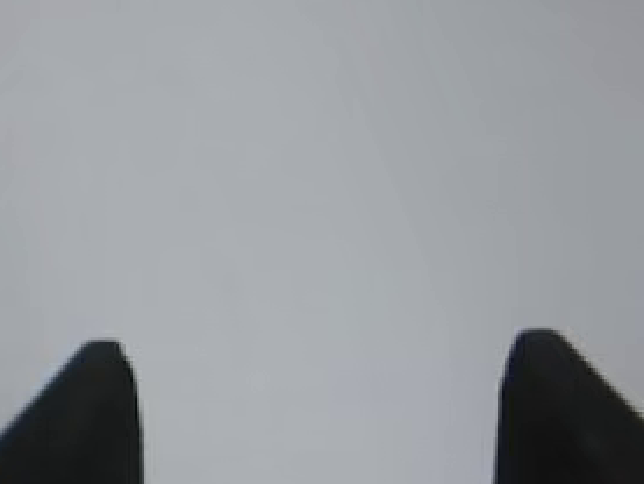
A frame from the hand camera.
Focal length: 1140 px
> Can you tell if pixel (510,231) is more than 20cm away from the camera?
Yes.
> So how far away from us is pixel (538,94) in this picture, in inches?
The depth is 15in.
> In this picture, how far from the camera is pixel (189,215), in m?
Its depth is about 0.36m.
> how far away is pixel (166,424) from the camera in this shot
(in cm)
The depth is 32cm.
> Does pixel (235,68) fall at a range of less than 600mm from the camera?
Yes.
